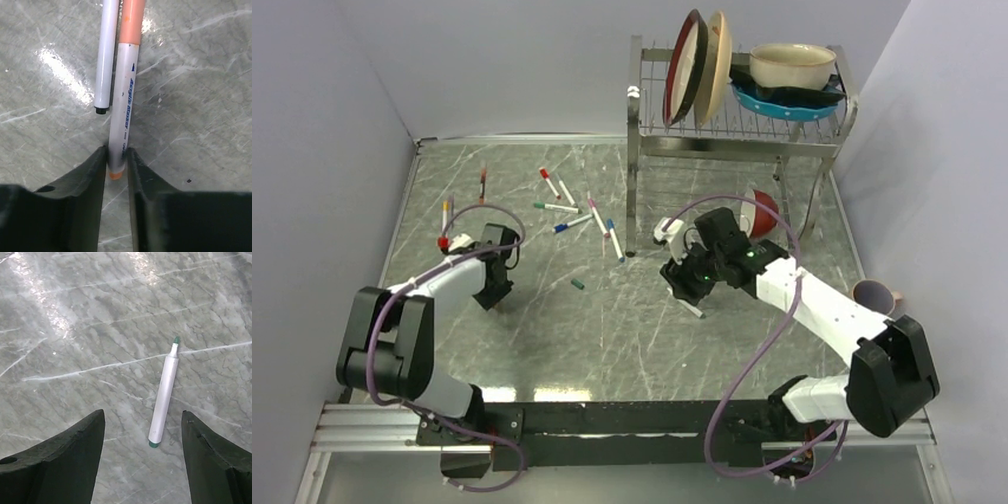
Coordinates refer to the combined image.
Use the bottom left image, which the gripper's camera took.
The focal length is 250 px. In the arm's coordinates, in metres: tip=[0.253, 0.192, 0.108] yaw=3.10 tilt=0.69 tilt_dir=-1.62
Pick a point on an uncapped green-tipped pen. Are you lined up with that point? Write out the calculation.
Uncapped green-tipped pen: pixel (164, 393)
Going straight down, the gripper lands at: (145, 385)
Offset right in the image ≈ 0.018 m
Offset up in the image ≈ -0.006 m
Image right, in the arm's axes = (cos(yaw), sin(yaw)) = (cos(3.10), sin(3.10)) = (-0.999, 0.042)
Image up, in the arm's axes = (-sin(yaw), cos(yaw)) = (-0.042, -0.999)
Move = offset right × image right + offset up × image up = 0.018 × (-0.999, 0.042) + (-0.006) × (-0.042, -0.999) = (-0.018, 0.007) m
Goal = tip + move = (0.253, 0.192) + (-0.018, 0.007) = (0.235, 0.199) m
Distance to move = √((-0.018)² + 0.007²) = 0.019 m
Lined up (within 0.02 m)? 0.019 < 0.02, so yes
